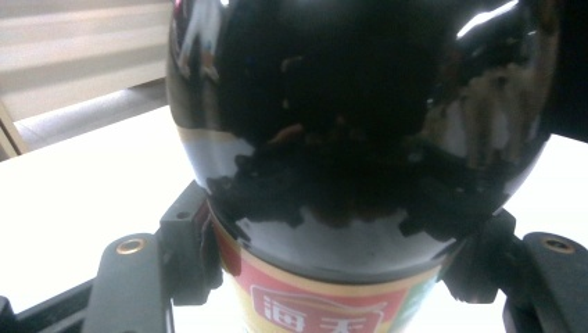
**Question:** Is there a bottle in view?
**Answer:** Yes.

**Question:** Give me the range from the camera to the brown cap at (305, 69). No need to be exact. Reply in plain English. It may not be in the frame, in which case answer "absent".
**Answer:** absent

